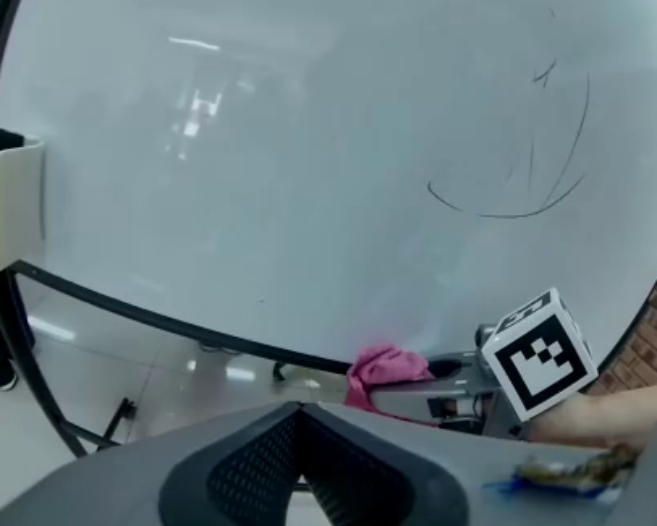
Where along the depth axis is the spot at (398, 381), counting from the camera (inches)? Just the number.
8.5
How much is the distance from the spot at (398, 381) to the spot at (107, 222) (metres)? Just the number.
0.307
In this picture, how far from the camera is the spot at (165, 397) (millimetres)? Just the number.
783
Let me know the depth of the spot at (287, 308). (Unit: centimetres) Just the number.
22.1
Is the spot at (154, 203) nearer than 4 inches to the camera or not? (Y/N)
N
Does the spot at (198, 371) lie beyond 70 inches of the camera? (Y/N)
N
